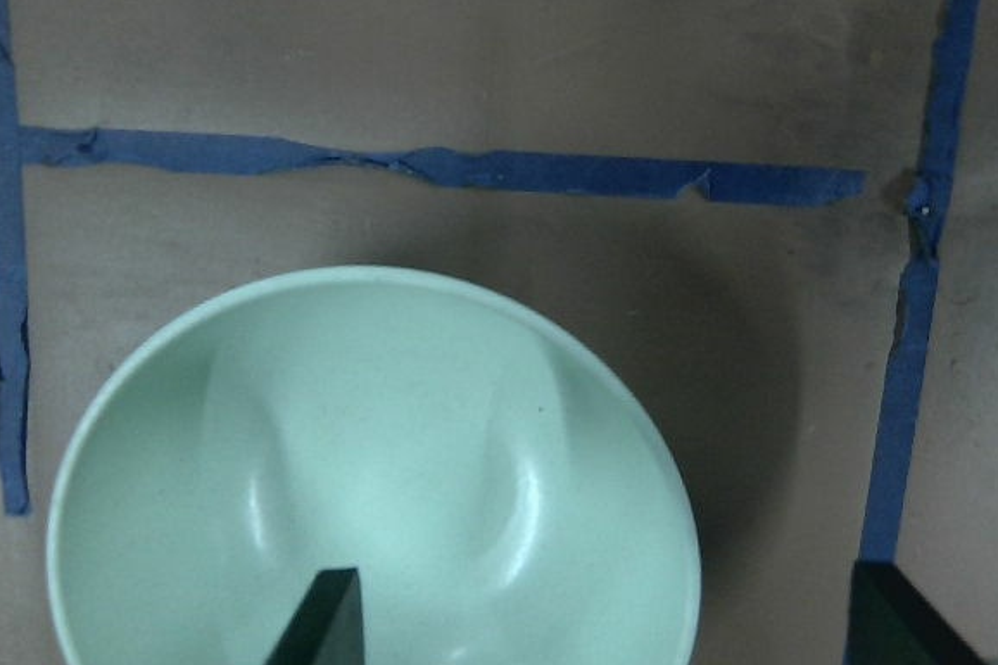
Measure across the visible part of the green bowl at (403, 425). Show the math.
True span ≈ 12.7 cm
Edge pixels: (56, 488), (684, 488)
Span in the image = 684 - 56 = 628 px
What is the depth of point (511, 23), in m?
0.196
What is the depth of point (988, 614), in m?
0.224
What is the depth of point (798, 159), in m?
0.201
